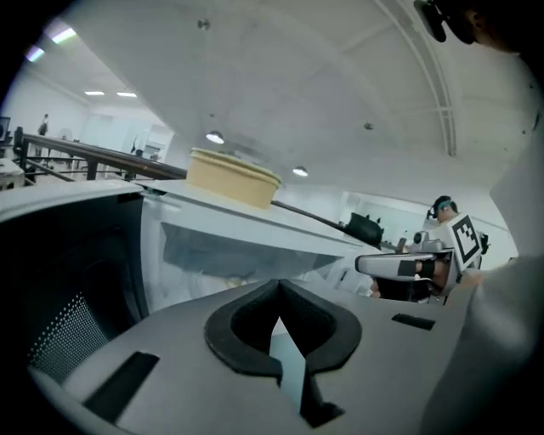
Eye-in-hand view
Guess how far the surface at (242, 246) is from the lens.

0.42 m

which is nearer, the surface at (187, 257) or the surface at (346, 156)

The surface at (187, 257)

Would you say the surface at (353, 171) is behind the surface at (294, 152), depth-wise, from the camera's view? Answer yes or no.

No

